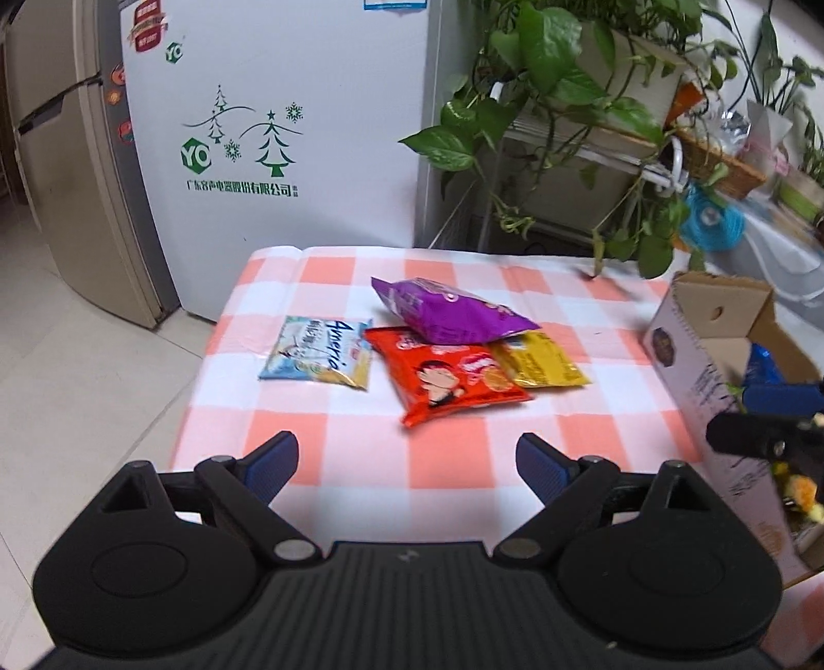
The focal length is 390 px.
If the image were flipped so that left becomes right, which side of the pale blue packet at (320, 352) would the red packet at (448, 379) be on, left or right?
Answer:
left
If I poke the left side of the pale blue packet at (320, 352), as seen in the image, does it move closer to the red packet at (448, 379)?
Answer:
yes
